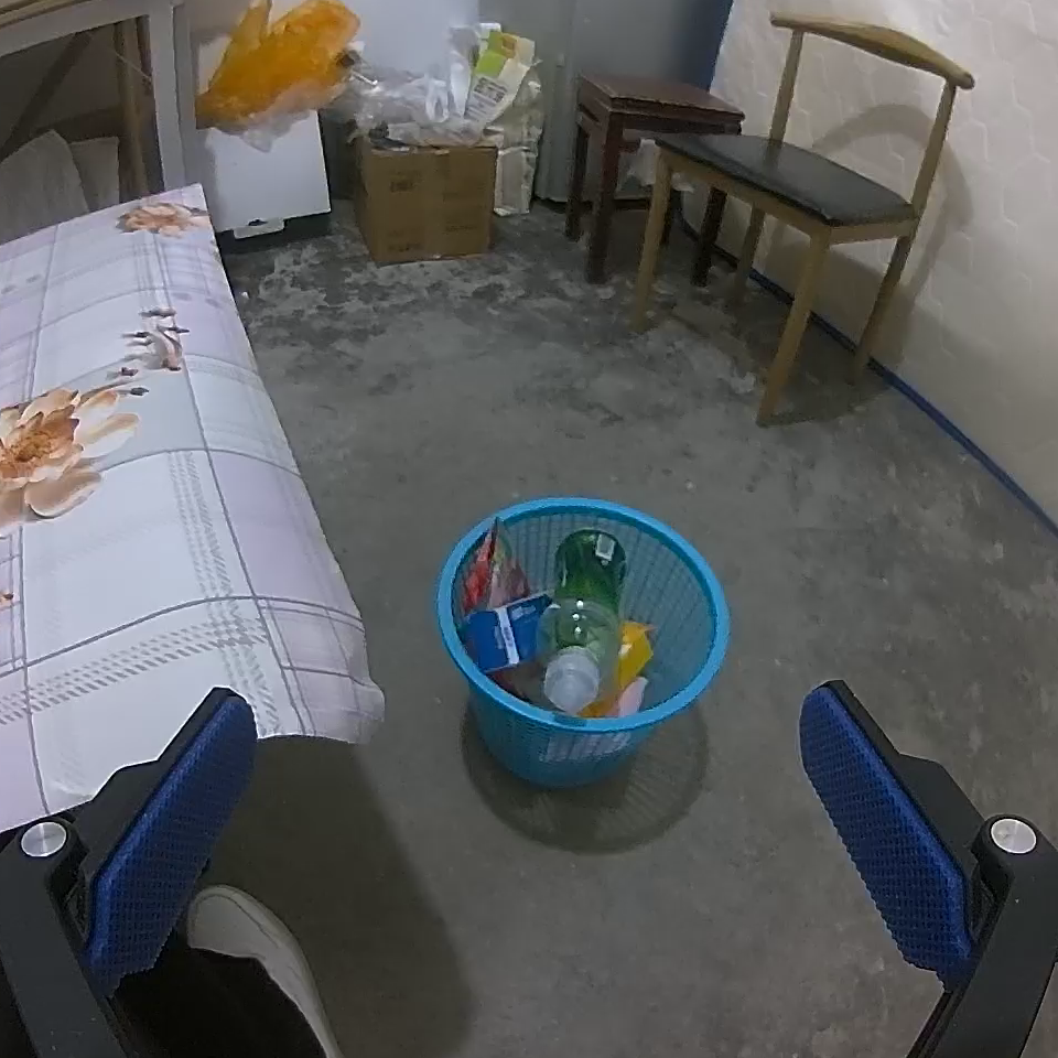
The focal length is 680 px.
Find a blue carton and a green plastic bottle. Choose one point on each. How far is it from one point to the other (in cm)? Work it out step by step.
Blue carton: pixel (497, 638), depth ≈ 49.4 cm
Green plastic bottle: pixel (582, 628), depth ≈ 50.5 cm
Gap across the image ≈ 6.3 cm
Depth gap = 50.5 - 49.4 = 1.1 cm
Distance = √(gap across the image² + depth gap²) = √(6.3² + 1.1²) = 6.4 cm
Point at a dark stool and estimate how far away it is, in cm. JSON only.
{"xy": [613, 106], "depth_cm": 112.4}
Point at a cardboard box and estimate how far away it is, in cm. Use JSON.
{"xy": [423, 200], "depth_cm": 133.7}
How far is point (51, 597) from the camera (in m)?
0.213
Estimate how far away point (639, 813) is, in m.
0.624
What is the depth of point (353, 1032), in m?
0.449
